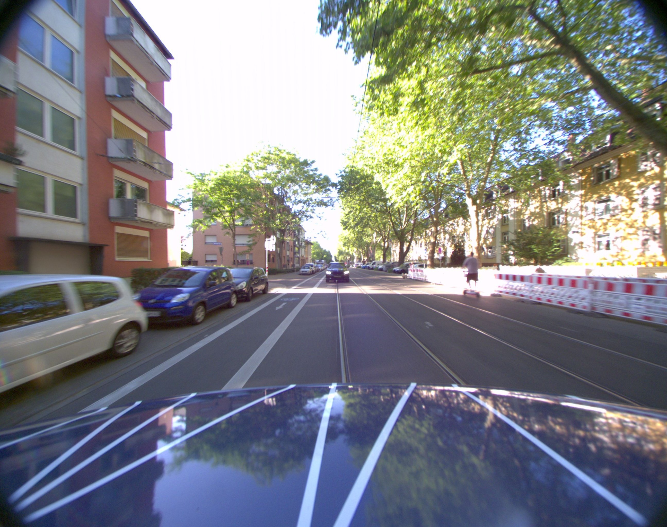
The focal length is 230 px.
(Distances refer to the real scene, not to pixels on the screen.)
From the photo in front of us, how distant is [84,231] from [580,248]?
34.7 metres

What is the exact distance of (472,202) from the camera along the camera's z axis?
18.0 m

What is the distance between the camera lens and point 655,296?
17.8 ft

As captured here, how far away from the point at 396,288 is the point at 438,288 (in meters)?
2.96

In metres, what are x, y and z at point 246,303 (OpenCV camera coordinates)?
(-3.75, 1.59, 9.96)

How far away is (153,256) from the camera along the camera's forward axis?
43.9 feet

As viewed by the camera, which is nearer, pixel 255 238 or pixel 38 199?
pixel 38 199

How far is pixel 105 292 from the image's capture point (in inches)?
158

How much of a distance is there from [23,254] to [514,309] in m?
16.5

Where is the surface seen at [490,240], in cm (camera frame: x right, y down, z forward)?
(2294, -375, 3455)

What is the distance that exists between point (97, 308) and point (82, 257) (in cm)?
886

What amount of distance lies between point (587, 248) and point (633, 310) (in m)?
19.4

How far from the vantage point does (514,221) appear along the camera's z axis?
1163 inches

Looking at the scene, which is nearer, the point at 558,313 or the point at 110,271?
the point at 558,313

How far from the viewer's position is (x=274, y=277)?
95.2 feet

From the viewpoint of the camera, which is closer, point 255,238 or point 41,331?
point 41,331

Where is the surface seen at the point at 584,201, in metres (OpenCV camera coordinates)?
(22.33, -5.80, 20.95)

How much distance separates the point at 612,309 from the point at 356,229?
4599cm

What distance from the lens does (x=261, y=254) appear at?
115ft

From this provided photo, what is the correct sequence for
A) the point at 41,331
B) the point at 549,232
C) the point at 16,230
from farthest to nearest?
the point at 549,232 > the point at 16,230 > the point at 41,331

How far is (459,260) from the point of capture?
37967mm

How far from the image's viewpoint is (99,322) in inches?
147

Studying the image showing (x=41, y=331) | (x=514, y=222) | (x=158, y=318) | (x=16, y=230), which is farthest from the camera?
(x=514, y=222)
